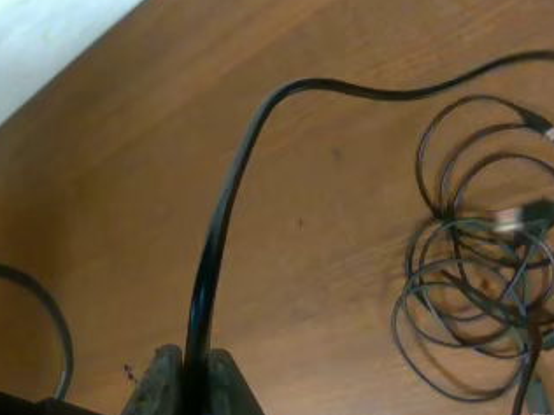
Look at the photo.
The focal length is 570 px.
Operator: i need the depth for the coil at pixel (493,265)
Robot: 48.6 cm
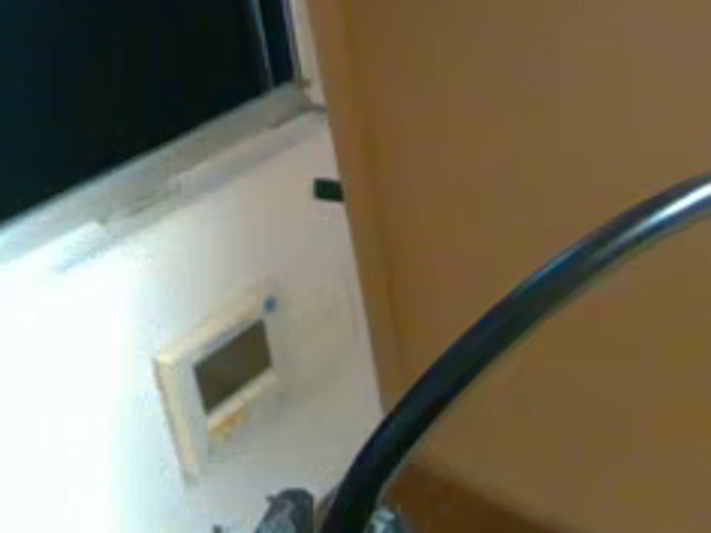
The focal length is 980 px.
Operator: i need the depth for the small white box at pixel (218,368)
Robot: 80.4 cm
